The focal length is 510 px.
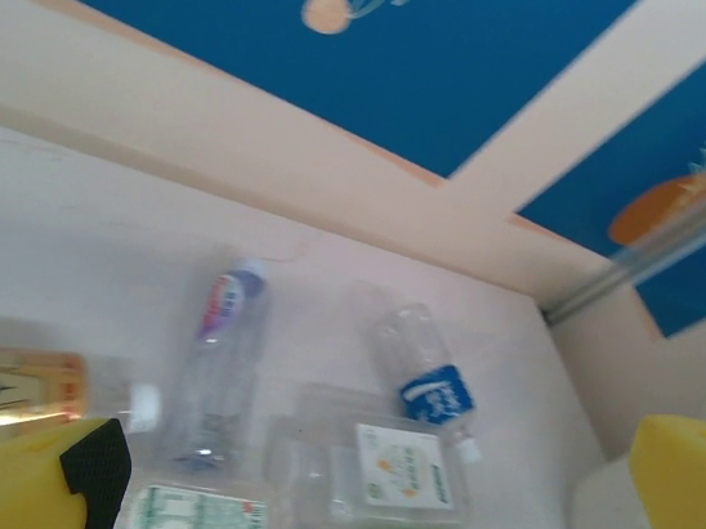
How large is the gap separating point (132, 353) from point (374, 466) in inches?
7.72

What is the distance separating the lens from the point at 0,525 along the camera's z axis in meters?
0.068

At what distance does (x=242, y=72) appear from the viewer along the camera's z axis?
425 mm

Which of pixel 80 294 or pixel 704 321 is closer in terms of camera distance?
pixel 80 294

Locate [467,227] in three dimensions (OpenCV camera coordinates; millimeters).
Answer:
(147, -48, 650)

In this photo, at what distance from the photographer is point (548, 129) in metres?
0.536

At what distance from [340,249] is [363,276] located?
0.041 metres

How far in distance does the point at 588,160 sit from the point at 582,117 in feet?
0.239

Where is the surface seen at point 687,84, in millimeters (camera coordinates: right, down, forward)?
(354, -191, 516)

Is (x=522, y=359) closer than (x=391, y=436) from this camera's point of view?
No

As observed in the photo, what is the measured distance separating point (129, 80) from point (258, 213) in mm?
179

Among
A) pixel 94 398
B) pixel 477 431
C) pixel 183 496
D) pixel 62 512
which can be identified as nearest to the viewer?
pixel 62 512

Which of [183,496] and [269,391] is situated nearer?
[183,496]

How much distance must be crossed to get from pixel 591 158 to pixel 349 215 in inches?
11.59

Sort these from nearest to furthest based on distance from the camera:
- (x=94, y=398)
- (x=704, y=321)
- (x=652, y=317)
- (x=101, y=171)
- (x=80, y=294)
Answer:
(x=94, y=398) < (x=80, y=294) < (x=101, y=171) < (x=704, y=321) < (x=652, y=317)

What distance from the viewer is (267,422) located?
1.332ft

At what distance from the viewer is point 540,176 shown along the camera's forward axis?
1.961ft

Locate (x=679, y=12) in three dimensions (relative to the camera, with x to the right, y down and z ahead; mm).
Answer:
(299, -231, 445)

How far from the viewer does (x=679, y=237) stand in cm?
72.7

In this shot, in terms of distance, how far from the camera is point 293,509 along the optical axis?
1.180ft

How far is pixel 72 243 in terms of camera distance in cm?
39.2

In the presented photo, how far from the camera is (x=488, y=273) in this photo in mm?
753

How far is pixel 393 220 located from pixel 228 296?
0.278 metres
